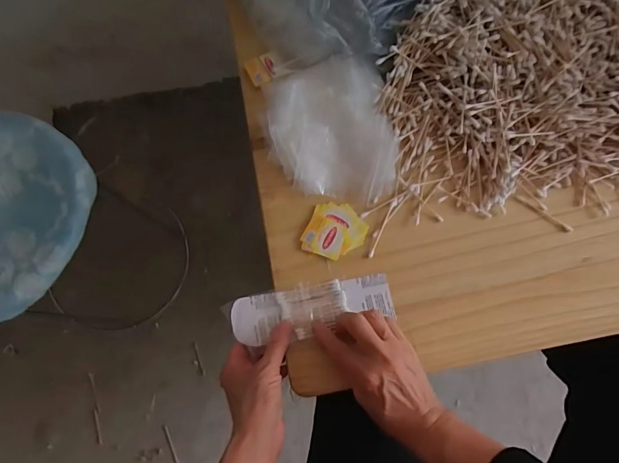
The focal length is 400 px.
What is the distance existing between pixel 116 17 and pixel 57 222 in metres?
0.517

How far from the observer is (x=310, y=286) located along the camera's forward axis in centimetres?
43.8

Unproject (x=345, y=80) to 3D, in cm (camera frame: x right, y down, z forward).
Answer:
(4.2, -17.7, 46.4)

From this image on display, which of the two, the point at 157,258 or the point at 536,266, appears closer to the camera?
the point at 536,266

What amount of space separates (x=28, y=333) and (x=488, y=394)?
3.327 ft

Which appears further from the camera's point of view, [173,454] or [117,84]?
[117,84]

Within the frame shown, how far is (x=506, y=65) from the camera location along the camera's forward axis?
455mm

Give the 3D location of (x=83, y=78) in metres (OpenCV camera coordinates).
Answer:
(-0.527, -0.355, 0.923)

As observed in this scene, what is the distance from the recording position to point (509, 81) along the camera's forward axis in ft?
1.478

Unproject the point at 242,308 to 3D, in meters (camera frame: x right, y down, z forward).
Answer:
(-0.073, 0.083, 0.430)

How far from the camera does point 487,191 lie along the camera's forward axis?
0.456 meters

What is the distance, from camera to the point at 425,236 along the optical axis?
45.0cm

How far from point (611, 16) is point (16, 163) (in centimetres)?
79.1

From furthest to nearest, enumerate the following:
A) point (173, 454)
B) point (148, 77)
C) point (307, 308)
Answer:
point (148, 77) > point (173, 454) > point (307, 308)

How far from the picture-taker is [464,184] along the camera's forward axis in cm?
45.7

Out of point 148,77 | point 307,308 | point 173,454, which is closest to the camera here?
point 307,308

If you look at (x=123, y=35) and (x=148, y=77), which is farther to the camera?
(x=148, y=77)

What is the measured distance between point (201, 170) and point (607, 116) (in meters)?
0.823

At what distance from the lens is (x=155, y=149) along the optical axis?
1.005 metres

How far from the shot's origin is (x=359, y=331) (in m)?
0.376

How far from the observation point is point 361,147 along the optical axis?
45.0 centimetres

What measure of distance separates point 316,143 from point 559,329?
0.330 metres

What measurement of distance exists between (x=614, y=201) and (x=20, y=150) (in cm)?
76.7
